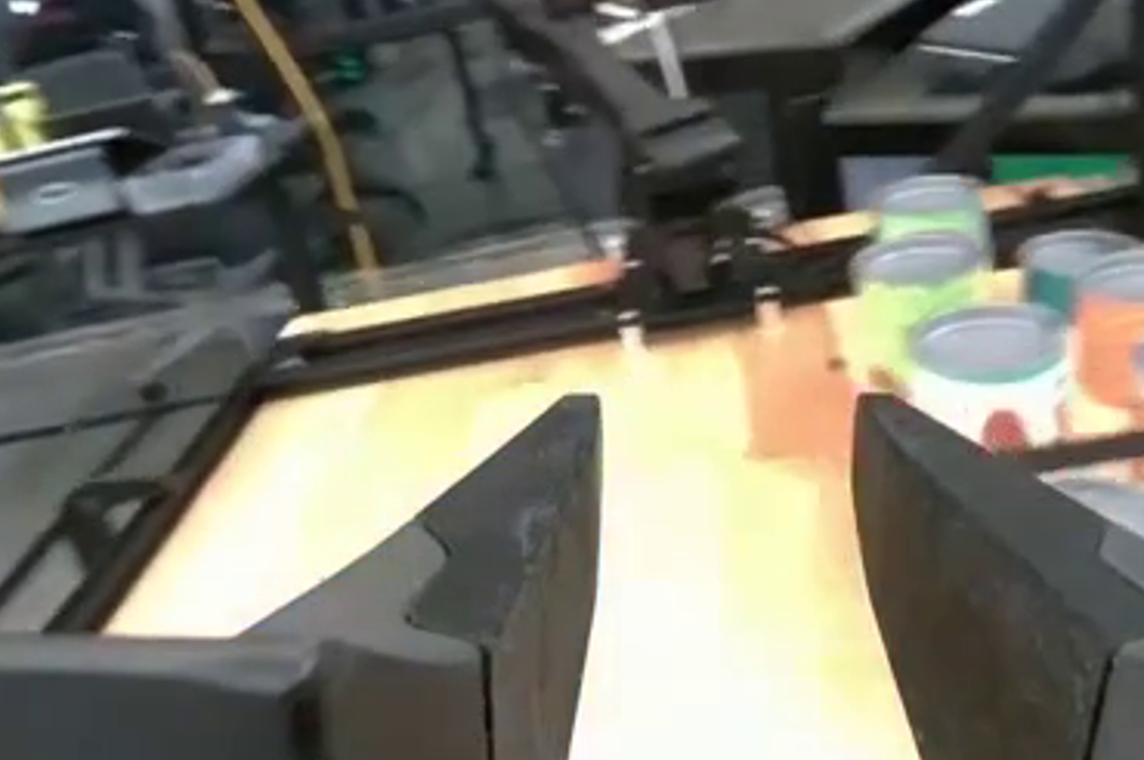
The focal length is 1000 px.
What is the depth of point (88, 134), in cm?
197.4
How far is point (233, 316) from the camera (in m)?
3.233
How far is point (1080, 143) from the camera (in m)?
0.934
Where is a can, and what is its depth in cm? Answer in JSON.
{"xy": [987, 350], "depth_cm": 42.1}
